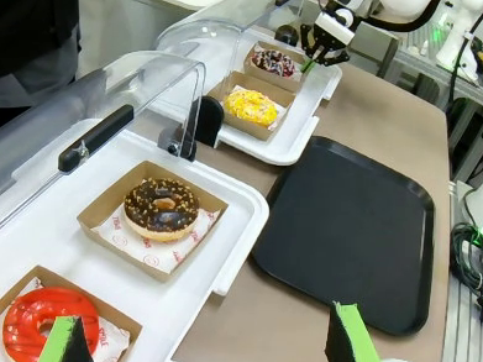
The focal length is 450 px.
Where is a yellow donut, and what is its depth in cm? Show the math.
Position in the image: (247, 104)
Edge pixels: (226, 98), (277, 113)
Size in pixels = √((277 - 226)² + (113 - 98)²) = 53 px
Real size ≈ 9.1 cm
Distance = focal length × real size / size in pixels = 450 × 9.1 / 53 = 77.3 cm
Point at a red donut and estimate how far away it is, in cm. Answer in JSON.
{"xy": [38, 307], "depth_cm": 41.1}
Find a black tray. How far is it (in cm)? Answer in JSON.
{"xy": [346, 236], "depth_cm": 60.8}
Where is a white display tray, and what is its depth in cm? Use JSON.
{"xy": [45, 236], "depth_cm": 50.8}
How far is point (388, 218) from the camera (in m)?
0.655
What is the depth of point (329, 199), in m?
0.657
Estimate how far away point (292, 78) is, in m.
0.859
